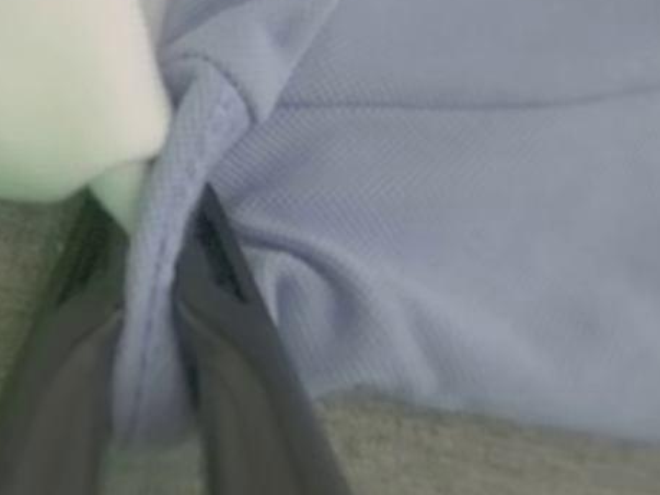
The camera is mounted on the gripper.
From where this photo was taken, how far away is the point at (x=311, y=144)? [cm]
approx. 11.1 centimeters
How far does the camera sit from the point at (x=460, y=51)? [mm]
approx. 127 millimeters
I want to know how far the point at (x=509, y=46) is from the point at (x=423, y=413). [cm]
approx. 6.5 centimeters
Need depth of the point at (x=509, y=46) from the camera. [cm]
approx. 13.3 centimeters
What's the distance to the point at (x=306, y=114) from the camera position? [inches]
approx. 4.4 inches
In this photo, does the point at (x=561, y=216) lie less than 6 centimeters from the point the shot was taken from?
no
